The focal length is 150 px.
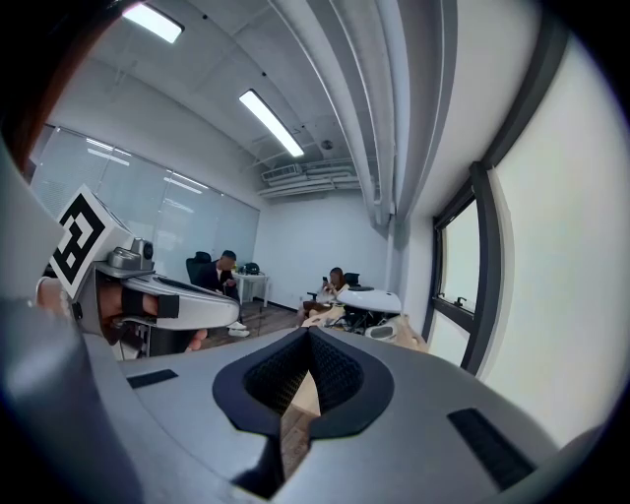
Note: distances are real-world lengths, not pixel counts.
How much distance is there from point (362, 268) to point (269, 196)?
2.69 m

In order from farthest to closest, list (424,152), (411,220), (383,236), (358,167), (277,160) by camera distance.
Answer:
(277,160)
(383,236)
(411,220)
(358,167)
(424,152)

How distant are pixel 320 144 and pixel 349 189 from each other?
46.11 inches

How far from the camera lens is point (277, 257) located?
11.140 feet

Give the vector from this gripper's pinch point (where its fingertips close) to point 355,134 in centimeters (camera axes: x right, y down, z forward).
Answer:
(29.7, -85.8, 71.0)

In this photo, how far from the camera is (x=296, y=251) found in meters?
3.22

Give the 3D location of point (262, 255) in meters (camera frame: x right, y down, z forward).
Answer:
(-1.232, 0.016, 3.561)

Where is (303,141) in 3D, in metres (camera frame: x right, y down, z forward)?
(-0.155, -2.017, 2.272)

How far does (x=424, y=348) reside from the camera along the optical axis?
62.8cm

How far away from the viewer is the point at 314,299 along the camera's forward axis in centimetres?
228.5

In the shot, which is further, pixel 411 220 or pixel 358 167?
pixel 411 220

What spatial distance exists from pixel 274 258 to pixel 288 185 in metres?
1.66

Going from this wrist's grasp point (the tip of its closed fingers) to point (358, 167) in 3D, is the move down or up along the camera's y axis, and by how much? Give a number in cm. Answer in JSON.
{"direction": "up", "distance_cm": 81.0}

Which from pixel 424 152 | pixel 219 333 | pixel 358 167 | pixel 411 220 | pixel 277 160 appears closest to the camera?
pixel 424 152

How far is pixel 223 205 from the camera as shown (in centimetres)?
278.4

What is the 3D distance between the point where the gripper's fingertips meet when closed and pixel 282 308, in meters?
3.45

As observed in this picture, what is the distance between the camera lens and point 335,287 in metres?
2.17

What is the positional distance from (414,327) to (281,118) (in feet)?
11.00

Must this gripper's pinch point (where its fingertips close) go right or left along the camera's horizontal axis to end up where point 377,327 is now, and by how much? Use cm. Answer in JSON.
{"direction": "right", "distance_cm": 36.8}

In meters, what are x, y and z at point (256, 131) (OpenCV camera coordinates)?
(-1.021, -2.254, 2.170)

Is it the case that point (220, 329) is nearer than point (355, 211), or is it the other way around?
point (220, 329)

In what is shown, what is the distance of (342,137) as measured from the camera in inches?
80.67

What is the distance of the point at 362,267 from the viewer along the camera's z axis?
105.06 inches

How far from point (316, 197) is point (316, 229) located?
0.77 m

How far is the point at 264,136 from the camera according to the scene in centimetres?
229.1

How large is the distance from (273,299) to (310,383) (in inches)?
123.15

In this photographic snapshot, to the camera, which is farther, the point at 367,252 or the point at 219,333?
the point at 367,252
